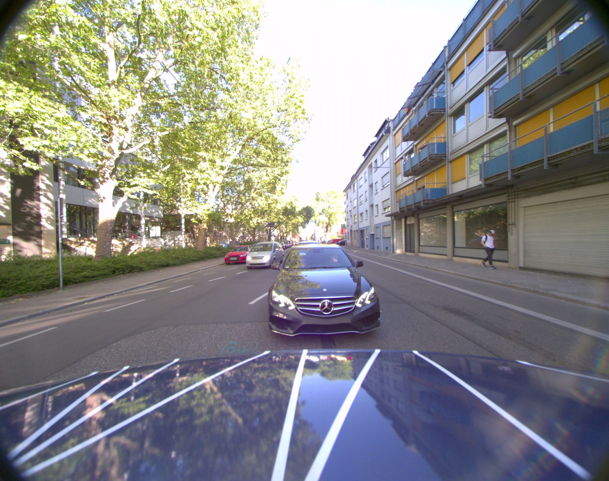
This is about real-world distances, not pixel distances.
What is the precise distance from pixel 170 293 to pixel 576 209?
13945 mm

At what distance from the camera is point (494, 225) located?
16.7 m

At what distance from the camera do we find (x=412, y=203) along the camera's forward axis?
14773 millimetres

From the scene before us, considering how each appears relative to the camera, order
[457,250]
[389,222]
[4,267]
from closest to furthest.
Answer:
1. [4,267]
2. [457,250]
3. [389,222]

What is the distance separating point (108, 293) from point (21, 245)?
10.8m

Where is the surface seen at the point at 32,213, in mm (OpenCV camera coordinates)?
(-16609, -1802, 12976)

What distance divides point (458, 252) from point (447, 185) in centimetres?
417

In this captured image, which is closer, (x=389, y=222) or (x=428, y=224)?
(x=428, y=224)

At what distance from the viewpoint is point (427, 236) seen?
661 inches

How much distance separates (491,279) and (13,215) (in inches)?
955

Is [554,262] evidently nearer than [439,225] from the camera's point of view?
Yes

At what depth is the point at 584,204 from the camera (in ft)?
22.2

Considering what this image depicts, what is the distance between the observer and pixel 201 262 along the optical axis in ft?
56.8

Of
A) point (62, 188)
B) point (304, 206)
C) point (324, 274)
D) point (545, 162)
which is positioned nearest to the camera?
point (324, 274)

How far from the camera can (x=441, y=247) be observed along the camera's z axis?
661 inches

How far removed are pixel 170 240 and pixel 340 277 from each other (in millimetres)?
45216

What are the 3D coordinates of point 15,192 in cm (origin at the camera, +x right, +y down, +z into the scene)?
(-1668, -290, 1231)

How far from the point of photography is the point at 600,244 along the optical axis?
639cm

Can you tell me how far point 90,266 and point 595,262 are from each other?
18.3m

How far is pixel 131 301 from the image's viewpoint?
6.77 m

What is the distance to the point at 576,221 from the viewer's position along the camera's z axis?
7002 millimetres

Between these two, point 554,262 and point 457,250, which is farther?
point 457,250

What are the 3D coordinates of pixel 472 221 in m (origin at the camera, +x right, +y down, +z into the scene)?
(13.07, -1.64, 16.73)
